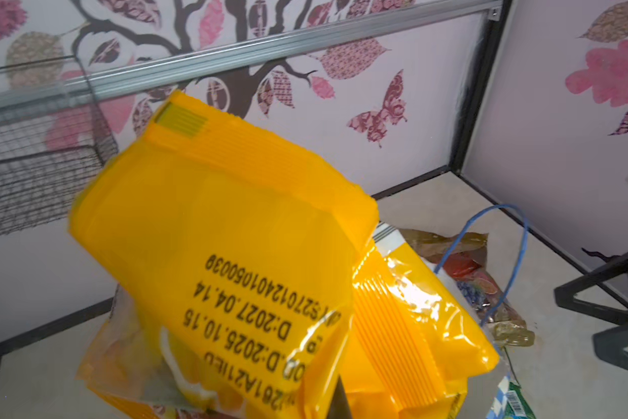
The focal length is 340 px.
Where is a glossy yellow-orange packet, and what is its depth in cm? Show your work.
Pixel: (220, 220)
Edge pixels: (124, 152), (344, 343)
Span in the image = sqrt((344 - 124)^2 + (343 - 152)^2) = 291 px
Real span ≈ 6.8 cm
Distance = focal length * real span / span in the image = 340 * 6.8 / 291 = 7.9 cm
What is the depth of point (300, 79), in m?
0.674
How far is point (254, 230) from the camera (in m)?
0.077
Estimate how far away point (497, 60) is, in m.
0.832
